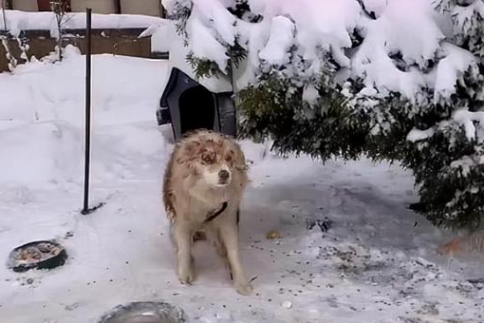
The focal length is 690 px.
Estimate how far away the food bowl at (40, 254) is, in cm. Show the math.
Opposite edges: (7, 258), (66, 252)
Actual size ≈ 33.3 cm
Size in pixels = √((66 - 7)² + (258 - 252)²) = 59 px
Distance from the camera = focal length × actual size / size in pixels = 690 × 33.3 / 59 = 389.4 cm
